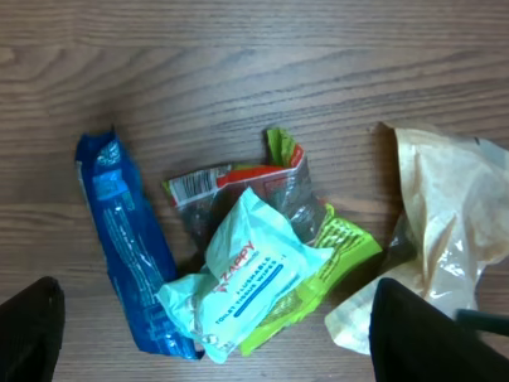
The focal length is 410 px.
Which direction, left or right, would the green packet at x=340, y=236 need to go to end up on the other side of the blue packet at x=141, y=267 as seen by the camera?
left
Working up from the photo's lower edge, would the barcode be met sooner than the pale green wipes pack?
no
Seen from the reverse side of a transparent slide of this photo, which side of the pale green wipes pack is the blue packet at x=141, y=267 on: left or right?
right
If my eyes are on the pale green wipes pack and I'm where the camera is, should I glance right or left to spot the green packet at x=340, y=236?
right
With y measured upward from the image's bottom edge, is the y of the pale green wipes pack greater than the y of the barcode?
no
